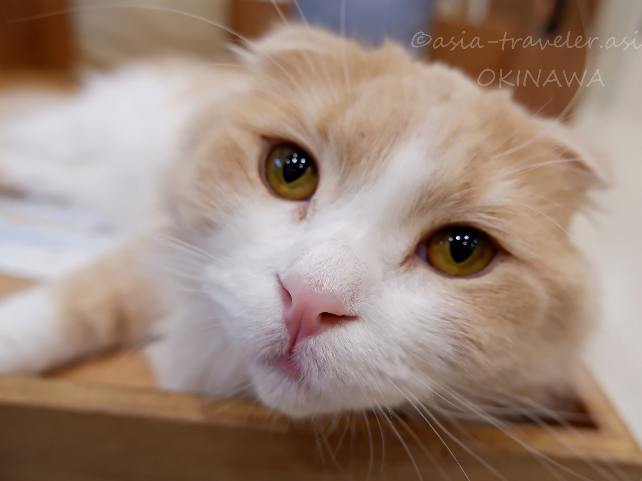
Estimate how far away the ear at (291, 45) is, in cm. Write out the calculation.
Endpoints: (232, 49), (343, 36)
Physical span ≈ 4.2 cm
Apparent span = √((343 − 232)² + (49 − 36)²) = 112 px
Focal length ≈ 460 px
Distance = focal length × physical span ÷ apparent span = 460 × 4.2 ÷ 112 = 17.2 cm
